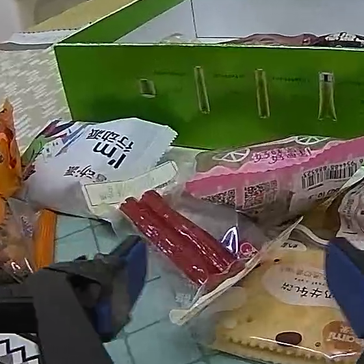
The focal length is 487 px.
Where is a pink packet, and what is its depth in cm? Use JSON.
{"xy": [275, 177], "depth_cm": 18.7}
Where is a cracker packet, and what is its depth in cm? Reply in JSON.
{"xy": [289, 320], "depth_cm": 16.5}
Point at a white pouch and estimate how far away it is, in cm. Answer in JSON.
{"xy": [100, 167], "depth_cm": 25.2}
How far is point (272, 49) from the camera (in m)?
0.252
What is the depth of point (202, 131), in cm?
29.6
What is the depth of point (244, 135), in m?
0.286
